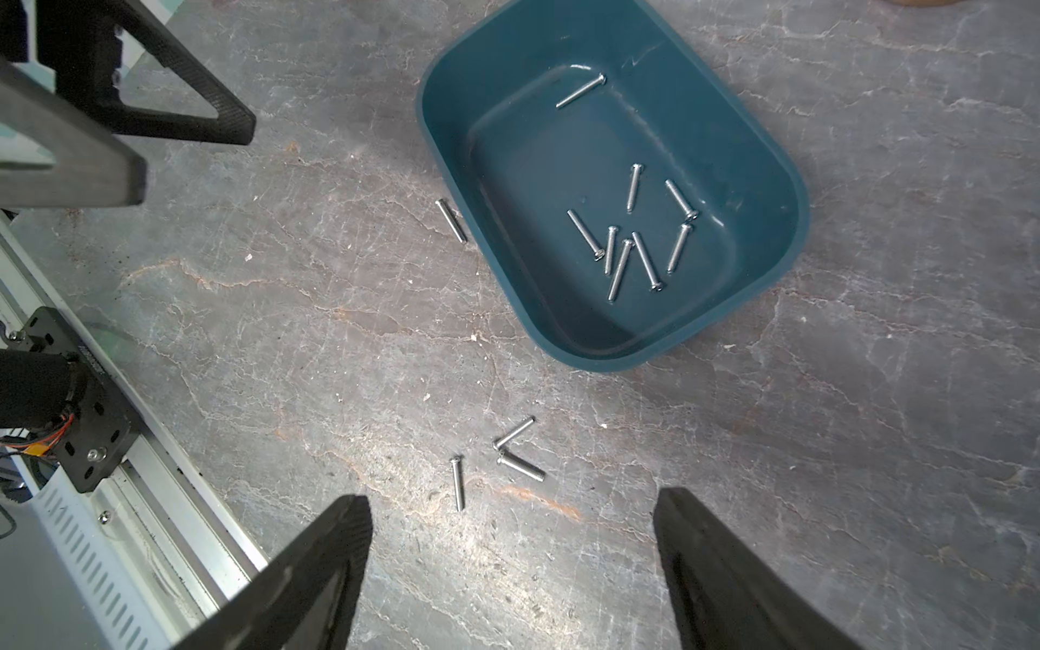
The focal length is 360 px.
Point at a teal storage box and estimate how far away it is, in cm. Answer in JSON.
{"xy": [444, 153], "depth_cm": 26.2}
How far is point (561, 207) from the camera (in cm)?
28.7
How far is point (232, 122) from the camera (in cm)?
18.5
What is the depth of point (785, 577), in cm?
20.9
